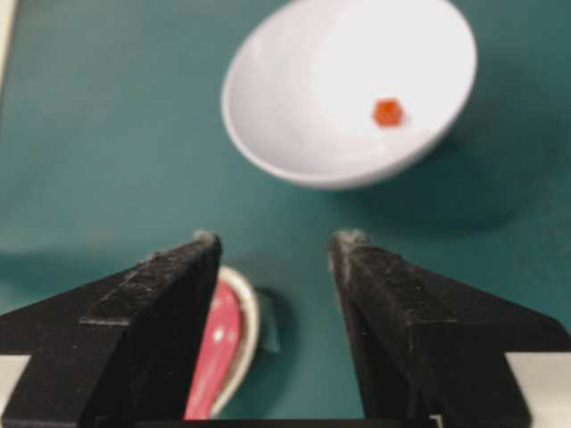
What is the direct line distance between the surface at (253, 140) and the surface at (310, 205)?
A) 12.8 centimetres
B) 6.4 centimetres
C) 25.6 centimetres
D) 3.2 centimetres
-> B)
What is the direct line distance between the surface at (109, 123) and the surface at (185, 91)?
A) 3.5 centimetres
B) 30.6 centimetres
C) 7.2 centimetres
D) 14.8 centimetres
-> C)
What is the direct line distance between the surface at (400, 118) and the surface at (342, 86)?
A) 5.1 centimetres
B) 2.6 centimetres
-> A)
Tell me the distance from the viewpoint to the surface at (310, 205).
A) 39.0 centimetres
B) 79.3 centimetres
-> A)
Is distance camera to the surface at (185, 91) smaller than 110 centimetres?
A) Yes
B) No
-> A)
How big is the depth gap between the surface at (109, 123) and the surface at (400, 118)?
A) 11.5 centimetres
B) 18.9 centimetres
C) 4.2 centimetres
D) 7.0 centimetres
-> A)
In this image, is the surface at (253, 140) over 30 centimetres away from the camera?
A) No
B) Yes
-> B)
distance from camera to the surface at (316, 325)?
A) 34.7 centimetres
B) 62.0 centimetres
-> A)
